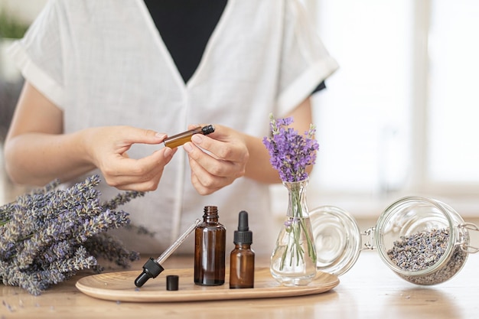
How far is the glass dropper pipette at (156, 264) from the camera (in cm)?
92.2
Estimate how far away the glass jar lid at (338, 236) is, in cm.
106.2
